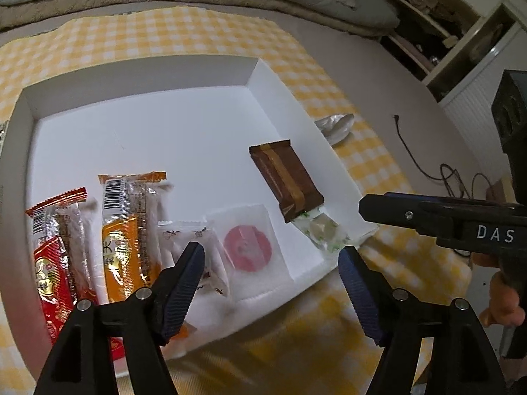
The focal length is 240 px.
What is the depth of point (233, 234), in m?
0.179
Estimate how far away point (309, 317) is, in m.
0.169
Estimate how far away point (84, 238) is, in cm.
12.2
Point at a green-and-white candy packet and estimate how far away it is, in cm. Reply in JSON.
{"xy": [324, 229], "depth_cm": 20.5}
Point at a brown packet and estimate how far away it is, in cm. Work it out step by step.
Position in the image: (287, 180)
Opposite edges: (269, 142), (306, 212)
Span in pixels = √((306 - 269)² + (212 - 142)²) = 79 px
Physical span ≈ 7.7 cm
Depth = focal length × physical span / span in pixels = 240 × 7.7 / 79 = 23.4 cm
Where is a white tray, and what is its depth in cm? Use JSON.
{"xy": [141, 78], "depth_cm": 18.5}
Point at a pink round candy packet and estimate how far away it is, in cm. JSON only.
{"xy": [247, 250], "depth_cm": 17.8}
